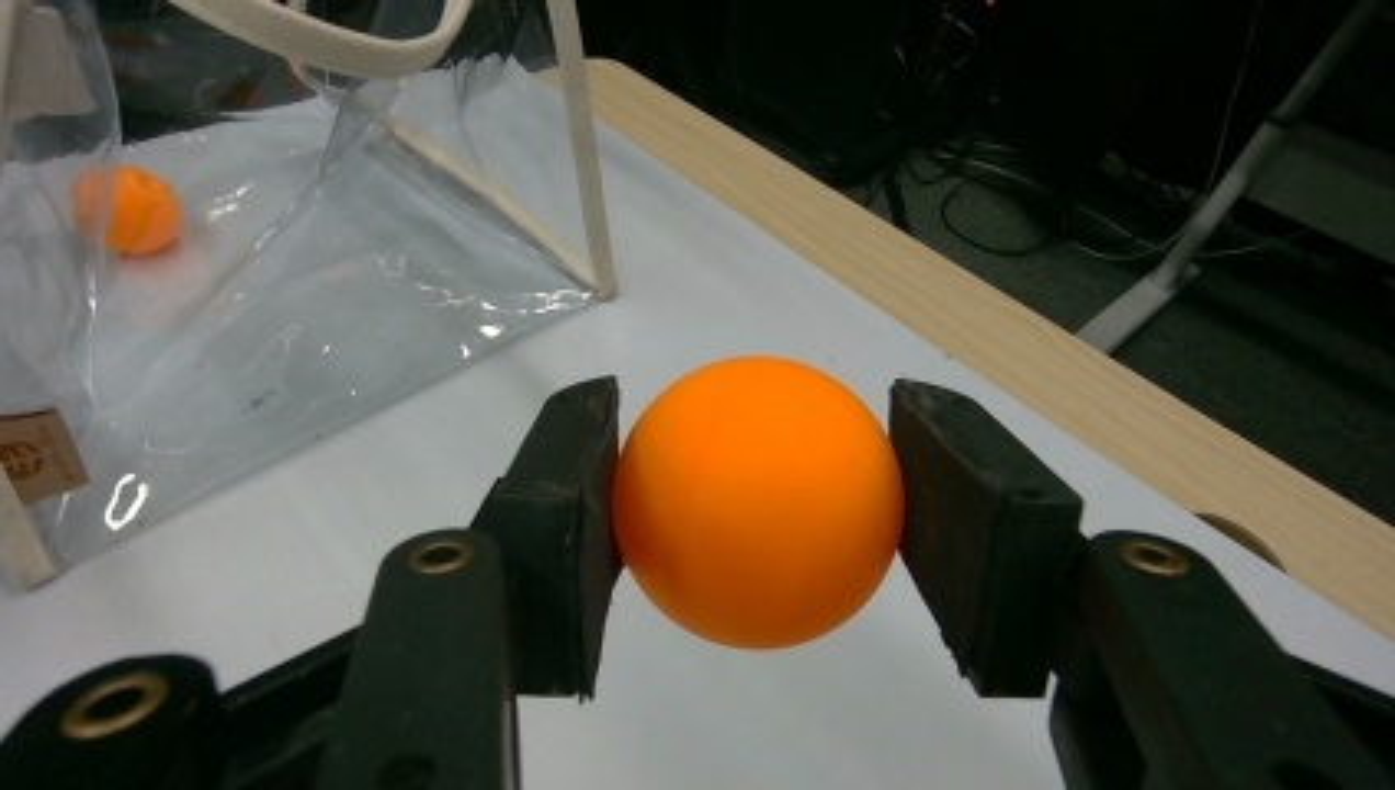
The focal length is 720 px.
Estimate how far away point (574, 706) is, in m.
0.225
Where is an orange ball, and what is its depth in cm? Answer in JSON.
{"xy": [136, 238], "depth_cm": 33.4}
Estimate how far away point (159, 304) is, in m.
0.325
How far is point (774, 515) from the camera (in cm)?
7.8
